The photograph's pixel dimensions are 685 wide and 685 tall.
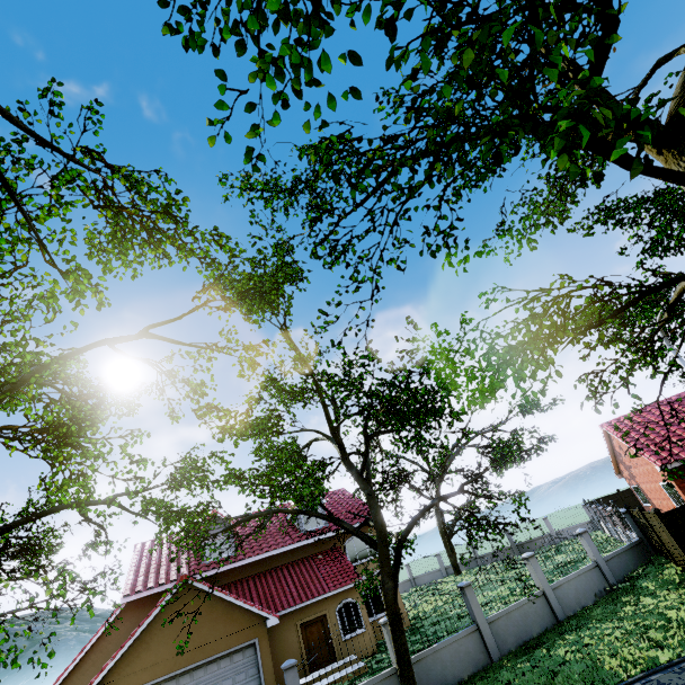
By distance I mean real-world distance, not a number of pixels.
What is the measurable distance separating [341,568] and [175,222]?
21063 mm

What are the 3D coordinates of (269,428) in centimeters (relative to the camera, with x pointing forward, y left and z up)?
(1565, 319, -378)

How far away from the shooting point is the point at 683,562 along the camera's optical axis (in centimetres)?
1460

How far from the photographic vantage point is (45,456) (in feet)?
32.5

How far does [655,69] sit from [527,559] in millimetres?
17415

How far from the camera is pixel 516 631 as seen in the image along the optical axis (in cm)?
1410

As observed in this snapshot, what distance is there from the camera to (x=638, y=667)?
31.5ft

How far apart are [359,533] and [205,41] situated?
13.4m

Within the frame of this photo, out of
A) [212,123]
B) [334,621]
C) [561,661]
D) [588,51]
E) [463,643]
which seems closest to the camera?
[588,51]

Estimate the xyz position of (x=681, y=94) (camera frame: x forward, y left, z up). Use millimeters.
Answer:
(5284, -4861, 3566)

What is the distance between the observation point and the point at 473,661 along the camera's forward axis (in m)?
13.1

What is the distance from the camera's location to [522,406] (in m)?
42.0

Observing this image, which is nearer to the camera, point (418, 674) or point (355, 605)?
point (418, 674)

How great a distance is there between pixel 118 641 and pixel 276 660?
7.98m

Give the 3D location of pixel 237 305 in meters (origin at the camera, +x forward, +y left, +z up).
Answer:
(12.30, 3.61, 1.24)

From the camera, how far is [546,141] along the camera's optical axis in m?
3.08

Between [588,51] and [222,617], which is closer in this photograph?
[588,51]

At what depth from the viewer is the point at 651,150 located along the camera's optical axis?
523 centimetres

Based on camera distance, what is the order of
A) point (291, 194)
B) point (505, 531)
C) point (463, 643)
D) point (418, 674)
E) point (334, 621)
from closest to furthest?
point (291, 194) → point (418, 674) → point (463, 643) → point (334, 621) → point (505, 531)

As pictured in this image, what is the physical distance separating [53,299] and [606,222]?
20.2 m

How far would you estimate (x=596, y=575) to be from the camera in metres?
16.5

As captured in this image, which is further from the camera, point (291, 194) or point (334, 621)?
point (334, 621)

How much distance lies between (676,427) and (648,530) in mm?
6946
